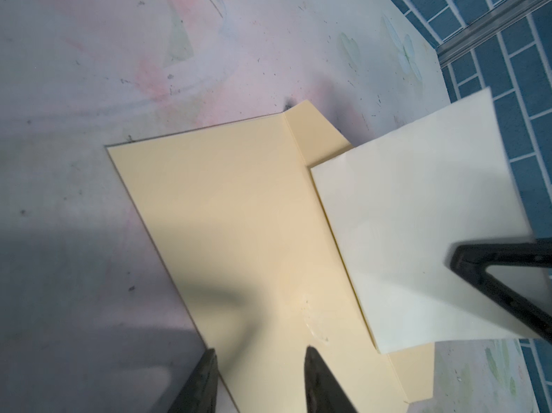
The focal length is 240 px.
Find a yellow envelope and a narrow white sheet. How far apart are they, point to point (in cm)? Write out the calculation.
Yellow envelope: at (222, 190), depth ~ 11.8 cm
Narrow white sheet: at (416, 193), depth ~ 14.1 cm
Offset in the image plane ~ 11.3 cm
Depth offset = 14.1 - 11.8 = 2.3 cm
Straight-line distance = sqrt(offset in the image plane**2 + depth offset**2) = sqrt(11.3**2 + 2.3**2) = 11.5 cm
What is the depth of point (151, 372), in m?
0.086
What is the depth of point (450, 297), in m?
0.145
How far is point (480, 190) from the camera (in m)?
0.130
